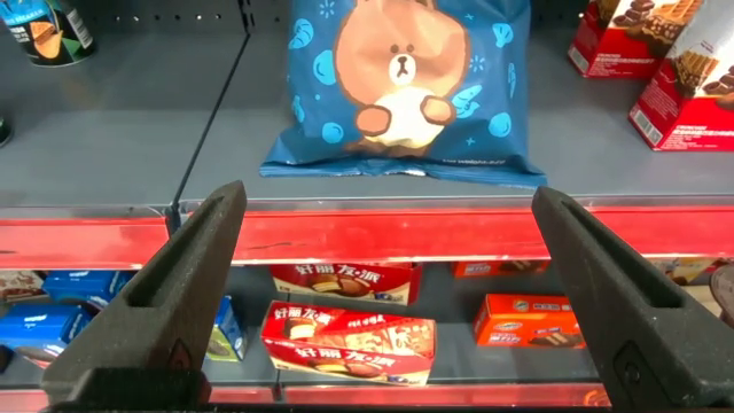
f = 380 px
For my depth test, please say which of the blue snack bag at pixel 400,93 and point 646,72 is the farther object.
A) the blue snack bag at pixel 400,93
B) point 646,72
B)
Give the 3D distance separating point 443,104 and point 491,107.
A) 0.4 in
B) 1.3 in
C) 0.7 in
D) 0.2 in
B)
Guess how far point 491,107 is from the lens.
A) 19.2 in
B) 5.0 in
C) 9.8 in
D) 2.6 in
C)
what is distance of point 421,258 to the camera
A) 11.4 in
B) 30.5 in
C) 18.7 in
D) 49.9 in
A)
